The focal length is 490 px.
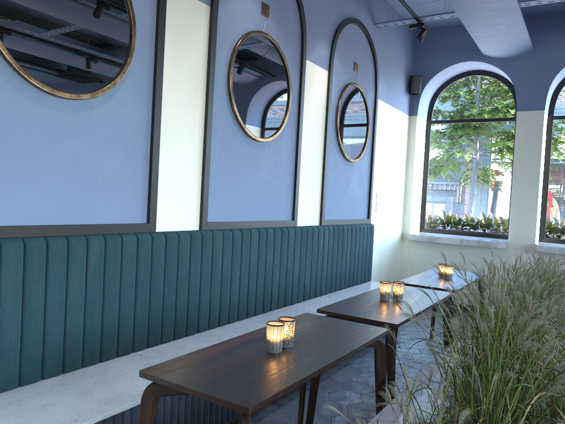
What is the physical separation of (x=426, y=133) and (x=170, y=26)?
5.22 meters

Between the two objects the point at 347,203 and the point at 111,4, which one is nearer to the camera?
the point at 111,4

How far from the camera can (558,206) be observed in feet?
21.3

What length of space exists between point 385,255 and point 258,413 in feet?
12.5

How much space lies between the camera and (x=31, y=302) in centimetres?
231

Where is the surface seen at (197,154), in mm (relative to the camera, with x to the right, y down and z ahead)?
(-576, -392, 3330)

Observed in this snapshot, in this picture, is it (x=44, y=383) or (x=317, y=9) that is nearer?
(x=44, y=383)

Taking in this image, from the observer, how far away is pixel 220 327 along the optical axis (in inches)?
139

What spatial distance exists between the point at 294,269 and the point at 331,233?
76cm

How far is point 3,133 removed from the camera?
223cm

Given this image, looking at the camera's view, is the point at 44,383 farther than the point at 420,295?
No

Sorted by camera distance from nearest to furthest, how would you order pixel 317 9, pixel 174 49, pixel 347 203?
1. pixel 174 49
2. pixel 317 9
3. pixel 347 203

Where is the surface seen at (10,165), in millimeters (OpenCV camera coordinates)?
(-1258, -213, 2265)

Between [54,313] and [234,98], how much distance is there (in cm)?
193

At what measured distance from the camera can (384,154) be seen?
248 inches

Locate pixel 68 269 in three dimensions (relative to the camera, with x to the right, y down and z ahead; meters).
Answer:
(-1.08, 0.29, 2.47)

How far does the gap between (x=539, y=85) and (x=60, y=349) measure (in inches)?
243

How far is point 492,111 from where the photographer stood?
273 inches

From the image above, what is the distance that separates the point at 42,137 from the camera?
2.39 m

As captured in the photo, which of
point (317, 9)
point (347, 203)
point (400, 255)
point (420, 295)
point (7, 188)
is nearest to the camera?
point (7, 188)

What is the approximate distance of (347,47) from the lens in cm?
518

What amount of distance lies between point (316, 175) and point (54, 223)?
2.79 meters

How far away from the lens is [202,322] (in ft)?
11.0
